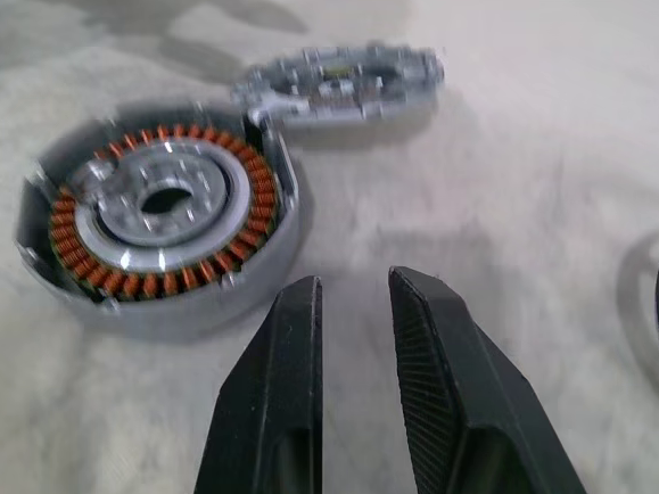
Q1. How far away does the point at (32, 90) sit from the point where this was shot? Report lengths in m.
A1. 0.210 metres from the camera.

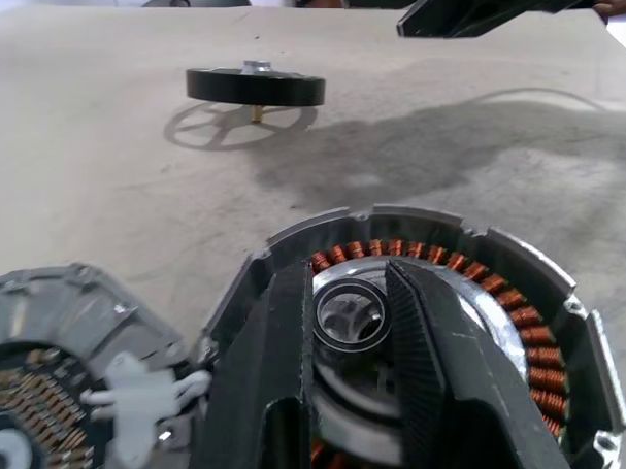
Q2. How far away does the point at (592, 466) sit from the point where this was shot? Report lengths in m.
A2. 0.074 metres from the camera.

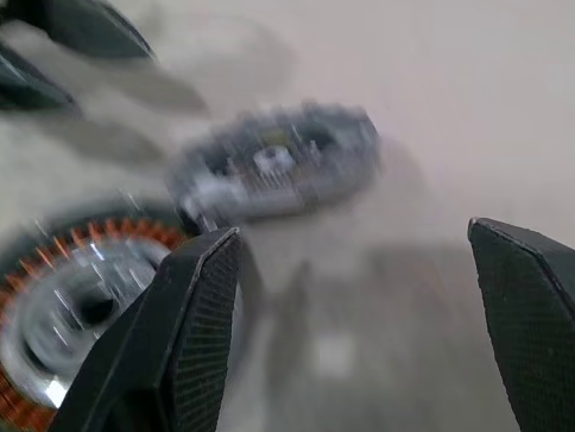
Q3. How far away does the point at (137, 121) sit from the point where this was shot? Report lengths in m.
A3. 0.245 metres from the camera.

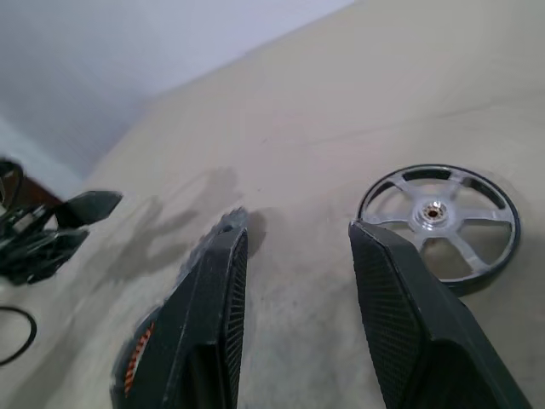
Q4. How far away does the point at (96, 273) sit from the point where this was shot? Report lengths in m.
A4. 0.427 metres from the camera.

